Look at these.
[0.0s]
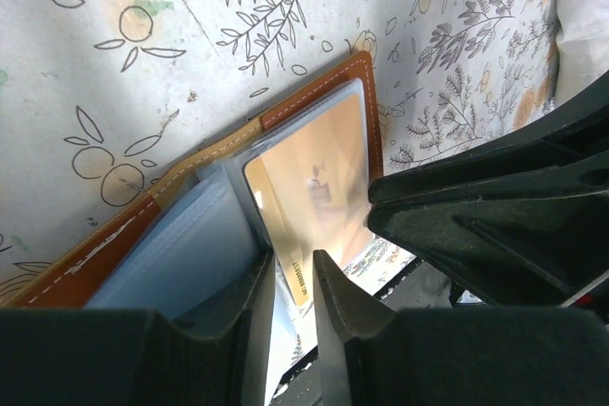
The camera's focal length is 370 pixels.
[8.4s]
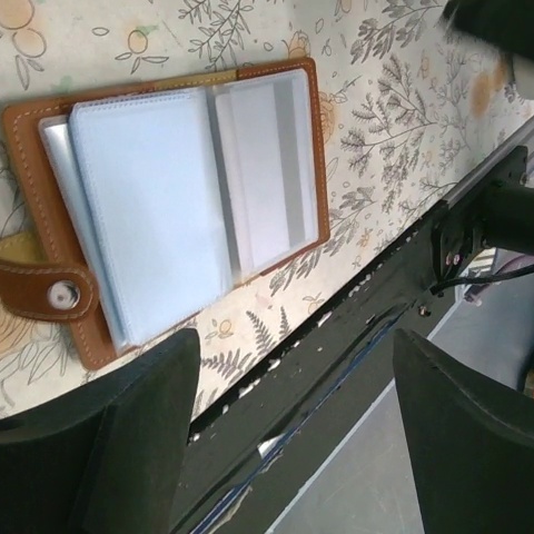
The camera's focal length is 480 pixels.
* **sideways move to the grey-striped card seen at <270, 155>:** left by 0.6 inches
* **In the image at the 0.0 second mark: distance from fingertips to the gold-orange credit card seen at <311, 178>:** 1.2 inches
